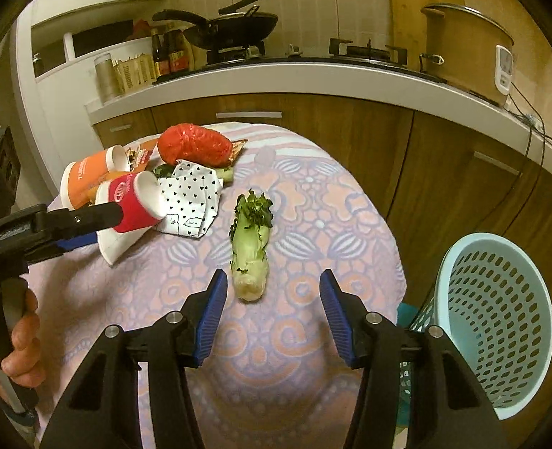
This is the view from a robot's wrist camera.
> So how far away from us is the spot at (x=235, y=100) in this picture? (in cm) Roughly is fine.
About 38 centimeters.
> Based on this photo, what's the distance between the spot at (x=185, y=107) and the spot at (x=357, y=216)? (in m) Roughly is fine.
About 0.44 meters.
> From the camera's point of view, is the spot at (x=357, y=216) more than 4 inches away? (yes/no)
Yes.
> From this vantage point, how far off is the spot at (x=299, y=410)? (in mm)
About 92 millimeters.
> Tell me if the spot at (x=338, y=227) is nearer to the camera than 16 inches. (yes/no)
Yes.
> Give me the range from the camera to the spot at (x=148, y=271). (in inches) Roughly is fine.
About 7 inches.
